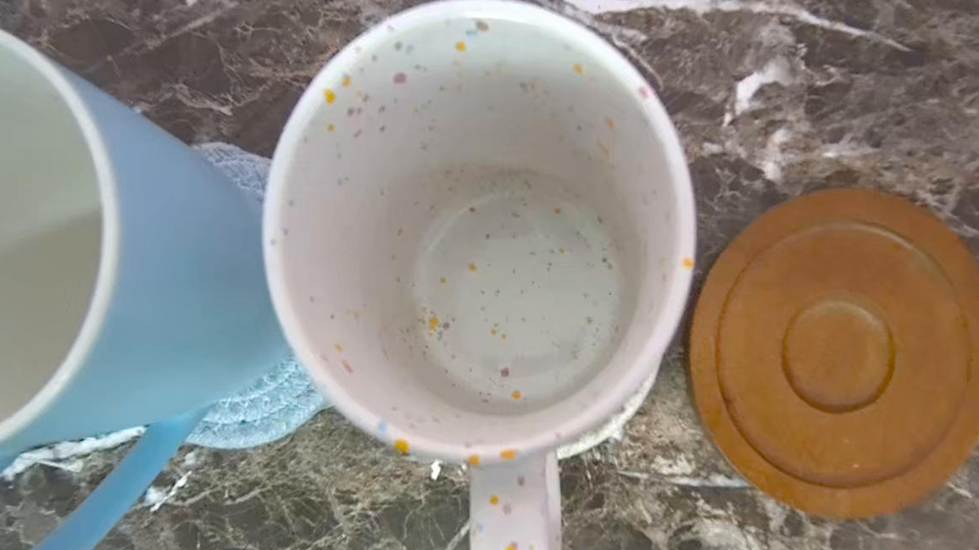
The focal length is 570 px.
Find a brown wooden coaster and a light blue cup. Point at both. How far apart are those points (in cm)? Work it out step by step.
Brown wooden coaster: pixel (844, 336), depth ≈ 20.5 cm
Light blue cup: pixel (2, 265), depth ≈ 16.6 cm
Gap in the image plane ≈ 26.5 cm
Depth gap = 20.5 - 16.6 = 3.9 cm
Distance = √(gap in the image plane² + depth gap²) = √(26.5² + 3.9²) = 26.8 cm
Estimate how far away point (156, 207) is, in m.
0.123
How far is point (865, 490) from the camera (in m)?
0.201
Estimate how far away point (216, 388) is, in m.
0.171
